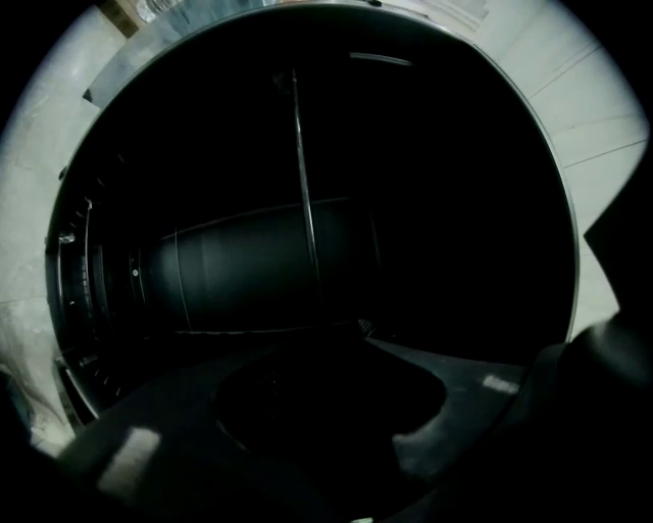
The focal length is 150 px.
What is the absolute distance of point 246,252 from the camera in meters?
0.31

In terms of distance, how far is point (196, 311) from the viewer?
0.975 ft

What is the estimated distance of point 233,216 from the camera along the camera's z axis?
0.30 meters

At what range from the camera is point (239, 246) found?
30.5cm

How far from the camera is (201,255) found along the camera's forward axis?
0.30 metres

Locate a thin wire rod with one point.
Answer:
(303, 184)

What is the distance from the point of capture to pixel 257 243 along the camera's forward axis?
1.008ft

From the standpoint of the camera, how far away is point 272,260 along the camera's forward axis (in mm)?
309

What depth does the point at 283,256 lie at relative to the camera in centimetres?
31.1

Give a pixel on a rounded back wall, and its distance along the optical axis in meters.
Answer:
[255, 266], 0.307 meters
